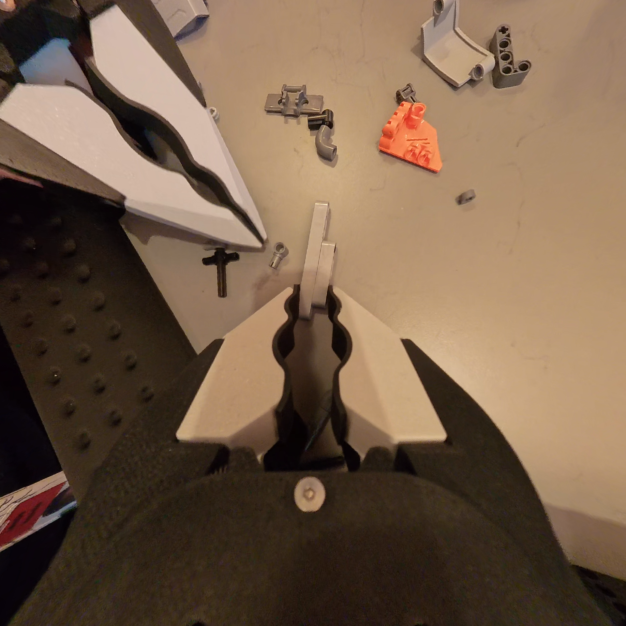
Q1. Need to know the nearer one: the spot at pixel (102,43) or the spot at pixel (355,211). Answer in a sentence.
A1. That's the spot at pixel (102,43).

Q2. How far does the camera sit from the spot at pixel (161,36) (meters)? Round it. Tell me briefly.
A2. 0.11 m from the camera.

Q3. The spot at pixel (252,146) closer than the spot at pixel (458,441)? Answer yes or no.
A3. no

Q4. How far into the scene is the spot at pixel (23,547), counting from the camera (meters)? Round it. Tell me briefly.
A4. Estimated at 0.18 m.

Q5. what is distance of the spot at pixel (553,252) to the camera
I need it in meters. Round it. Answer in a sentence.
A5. It's about 0.14 m away.

